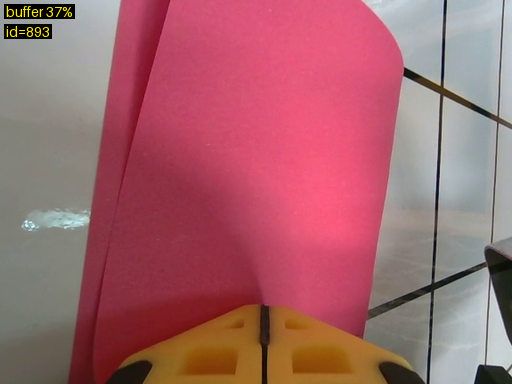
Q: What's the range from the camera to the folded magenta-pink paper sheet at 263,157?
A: Somewhere near 94mm.
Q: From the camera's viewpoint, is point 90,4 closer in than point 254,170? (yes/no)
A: Yes
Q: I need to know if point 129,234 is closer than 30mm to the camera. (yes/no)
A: No
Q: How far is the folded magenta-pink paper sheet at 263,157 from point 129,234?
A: ~40mm
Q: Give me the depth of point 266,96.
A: 95mm, roughly.
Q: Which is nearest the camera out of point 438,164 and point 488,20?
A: Point 438,164 is the nearer one.
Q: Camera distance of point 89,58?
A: About 67mm.
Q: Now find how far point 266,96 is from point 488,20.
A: About 209mm apart.
